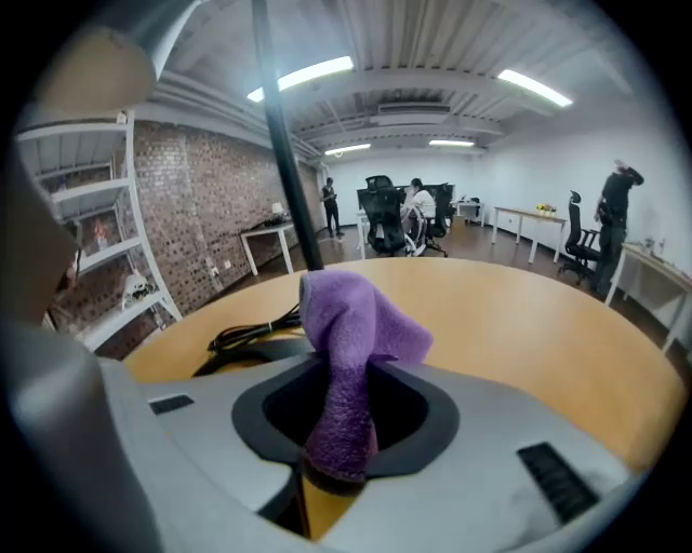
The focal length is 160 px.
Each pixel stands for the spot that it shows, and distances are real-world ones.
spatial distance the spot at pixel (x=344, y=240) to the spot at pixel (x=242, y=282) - 7.9 ft.
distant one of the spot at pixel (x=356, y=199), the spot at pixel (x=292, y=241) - The spot at pixel (x=356, y=199).
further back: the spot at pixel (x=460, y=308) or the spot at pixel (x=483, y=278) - The spot at pixel (x=483, y=278).
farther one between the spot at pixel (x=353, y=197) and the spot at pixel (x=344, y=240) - The spot at pixel (x=353, y=197).
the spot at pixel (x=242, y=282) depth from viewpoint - 7.3 ft.
